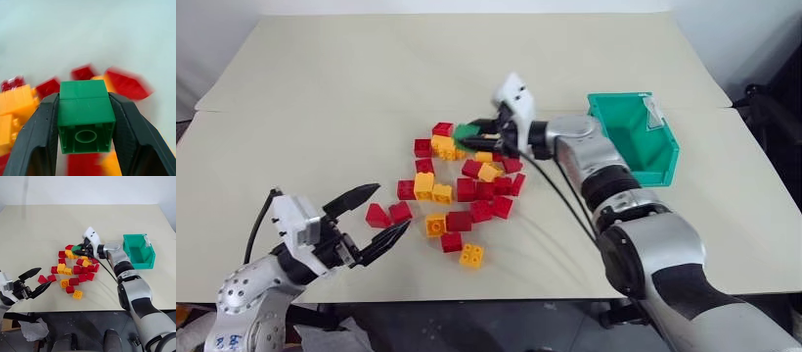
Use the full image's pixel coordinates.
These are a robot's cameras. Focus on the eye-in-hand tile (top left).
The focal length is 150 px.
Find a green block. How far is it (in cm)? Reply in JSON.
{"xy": [86, 115], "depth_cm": 7.8}
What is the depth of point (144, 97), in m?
0.169
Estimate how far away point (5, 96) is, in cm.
15.8
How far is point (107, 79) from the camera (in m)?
0.172
